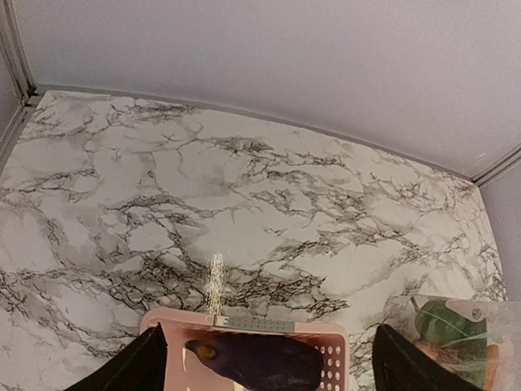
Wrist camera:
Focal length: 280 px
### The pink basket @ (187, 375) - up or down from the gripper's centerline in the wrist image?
Direction: down.

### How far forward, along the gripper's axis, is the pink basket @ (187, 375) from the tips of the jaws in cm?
Approximately 9.4 centimeters.

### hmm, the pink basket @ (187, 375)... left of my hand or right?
Left for the pink basket @ (187, 375).

